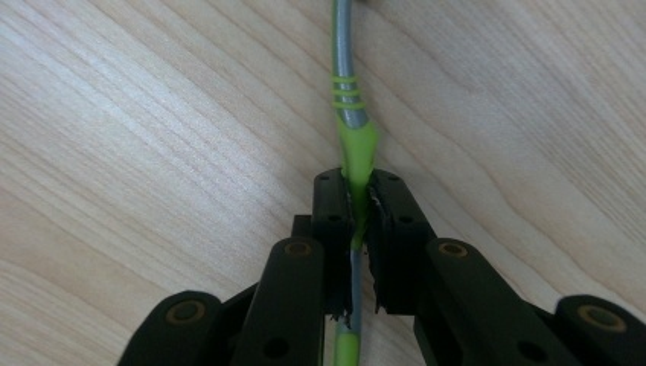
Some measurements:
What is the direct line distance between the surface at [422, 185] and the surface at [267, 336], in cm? About 7.7cm.
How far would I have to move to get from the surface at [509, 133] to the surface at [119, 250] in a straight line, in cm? About 13.6cm.
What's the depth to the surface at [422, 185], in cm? About 11.1cm.
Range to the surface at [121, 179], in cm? About 10.6cm.
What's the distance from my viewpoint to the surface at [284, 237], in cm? About 11.3cm.
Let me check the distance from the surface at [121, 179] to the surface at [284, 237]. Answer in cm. About 5.6cm.
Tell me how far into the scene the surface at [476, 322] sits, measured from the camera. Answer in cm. About 5.2cm.
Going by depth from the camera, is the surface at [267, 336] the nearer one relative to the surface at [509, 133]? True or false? True.
